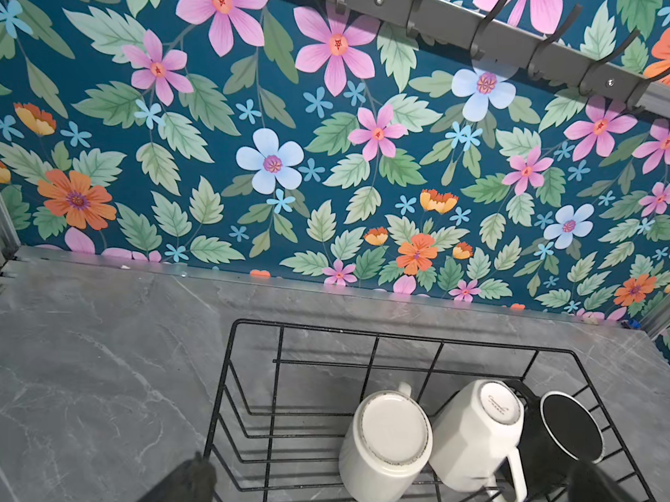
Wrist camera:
Which direction, as seen by the camera, would carry the black mug at <562, 437> toward the white mug at <387, 444> rather than away from it: left or right? left
If a scanner swept across the photo starting from its right edge, which would it reach first, the white mug at <387, 444> or the black mug at <562, 437>? the black mug
